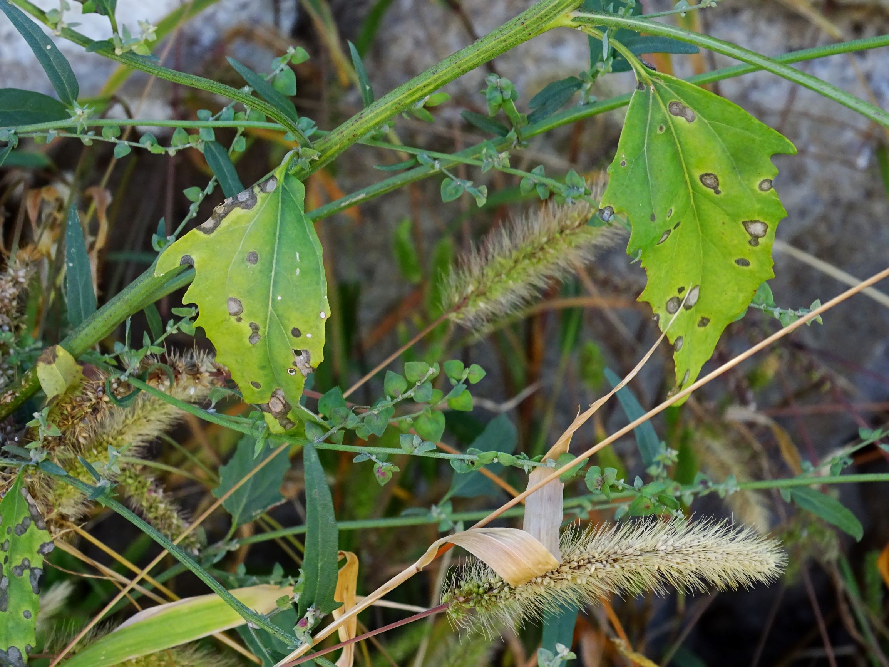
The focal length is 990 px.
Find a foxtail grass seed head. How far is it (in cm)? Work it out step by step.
Pixel: (620, 569)
Endpoints: (442, 599), (778, 542)
Size in the image = √((778 − 442)² + (599 − 542)²) = 341 px
True size ≈ 6.8 cm
Depth = focal length × true size ÷ size in the image = 990 × 6.8 ÷ 341 = 19.7 cm
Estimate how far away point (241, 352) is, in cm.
17.4
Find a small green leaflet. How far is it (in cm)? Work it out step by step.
Pixel: (696, 209)
Endpoints: (683, 81), (696, 377)
Size in the image = √((696 − 683)² + (377 − 81)²) = 296 px
True size ≈ 5.3 cm
Depth = focal length × true size ÷ size in the image = 990 × 5.3 ÷ 296 = 17.7 cm
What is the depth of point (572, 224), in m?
0.249
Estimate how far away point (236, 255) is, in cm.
17.3
